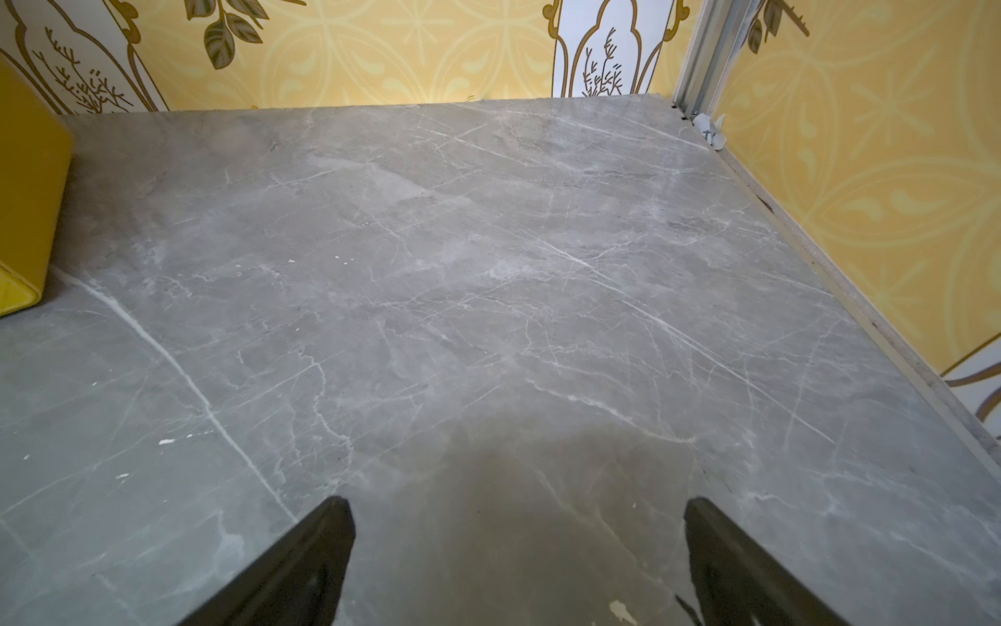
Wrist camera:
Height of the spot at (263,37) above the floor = 4.9 cm
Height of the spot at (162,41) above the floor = 4.7 cm
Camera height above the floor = 16.4 cm
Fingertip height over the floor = 5.8 cm
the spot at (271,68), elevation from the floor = 2.4 cm
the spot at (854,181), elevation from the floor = 1.7 cm
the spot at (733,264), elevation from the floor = 0.0 cm
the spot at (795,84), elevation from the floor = 4.7 cm
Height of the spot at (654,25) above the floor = 5.4 cm
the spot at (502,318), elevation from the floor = 0.0 cm
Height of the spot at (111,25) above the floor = 5.8 cm
